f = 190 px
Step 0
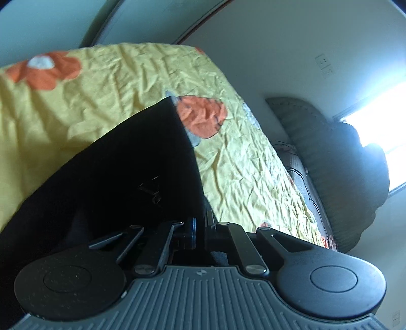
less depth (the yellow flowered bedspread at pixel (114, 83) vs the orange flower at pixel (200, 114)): yellow flowered bedspread
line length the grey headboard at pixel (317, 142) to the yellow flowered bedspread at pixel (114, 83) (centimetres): 143.8
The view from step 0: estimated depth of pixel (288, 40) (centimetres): 96.6
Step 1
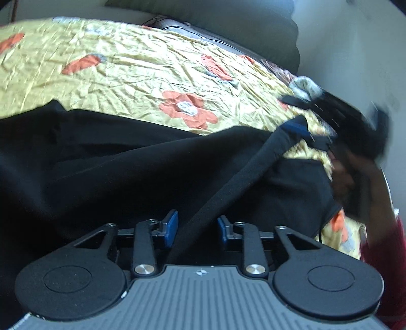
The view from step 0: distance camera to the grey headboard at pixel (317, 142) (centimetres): 123.7
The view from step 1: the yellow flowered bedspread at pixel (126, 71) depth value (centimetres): 28.0
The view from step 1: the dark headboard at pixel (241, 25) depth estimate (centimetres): 123.6
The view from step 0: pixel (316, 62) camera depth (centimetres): 98.1
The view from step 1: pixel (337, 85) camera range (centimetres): 156.0
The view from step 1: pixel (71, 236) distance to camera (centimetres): 10.9
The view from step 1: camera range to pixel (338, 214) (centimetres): 30.2
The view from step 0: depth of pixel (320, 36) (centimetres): 85.8
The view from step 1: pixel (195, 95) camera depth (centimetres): 32.0
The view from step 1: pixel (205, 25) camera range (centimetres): 116.7
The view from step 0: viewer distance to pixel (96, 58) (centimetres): 18.9
